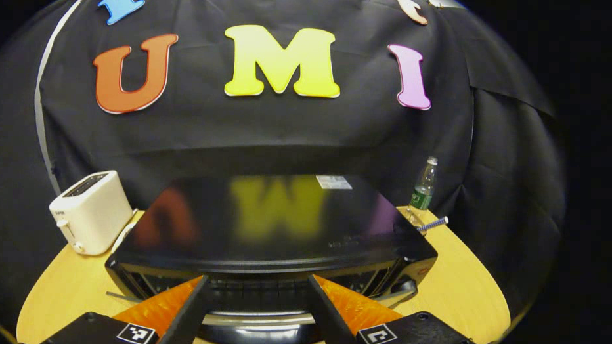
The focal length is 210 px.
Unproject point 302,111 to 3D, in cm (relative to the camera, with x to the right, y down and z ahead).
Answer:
(-0.5, -21.2, 62.2)

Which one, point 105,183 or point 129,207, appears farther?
point 129,207

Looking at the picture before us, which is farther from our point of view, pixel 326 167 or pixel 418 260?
pixel 326 167

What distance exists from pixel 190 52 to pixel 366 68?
0.57 m

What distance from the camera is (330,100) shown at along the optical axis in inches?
24.91

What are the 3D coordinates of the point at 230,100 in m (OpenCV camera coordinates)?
(-0.211, -0.250, 0.565)

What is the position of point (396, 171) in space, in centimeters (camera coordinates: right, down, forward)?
(34.7, -1.4, 74.6)

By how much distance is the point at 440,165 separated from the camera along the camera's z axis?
784 millimetres

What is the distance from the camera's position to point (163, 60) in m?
0.46

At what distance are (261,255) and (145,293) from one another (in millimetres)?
142

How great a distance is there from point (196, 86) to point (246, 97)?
16.0cm

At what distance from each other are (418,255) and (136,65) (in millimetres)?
838

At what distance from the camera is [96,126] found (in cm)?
41.2

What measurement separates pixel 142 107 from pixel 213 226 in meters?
0.58

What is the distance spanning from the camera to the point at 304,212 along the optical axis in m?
0.23

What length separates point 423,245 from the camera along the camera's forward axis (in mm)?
186

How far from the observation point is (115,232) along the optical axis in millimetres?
333

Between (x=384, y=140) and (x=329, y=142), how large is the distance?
0.21 m

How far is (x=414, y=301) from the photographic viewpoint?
11.37 inches

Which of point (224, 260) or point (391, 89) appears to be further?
point (391, 89)

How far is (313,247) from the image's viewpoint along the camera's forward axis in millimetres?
172

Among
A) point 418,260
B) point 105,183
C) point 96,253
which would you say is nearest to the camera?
point 418,260

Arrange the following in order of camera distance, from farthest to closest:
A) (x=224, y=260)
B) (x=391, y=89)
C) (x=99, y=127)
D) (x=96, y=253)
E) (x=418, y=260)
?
(x=391, y=89) > (x=99, y=127) > (x=96, y=253) > (x=418, y=260) > (x=224, y=260)
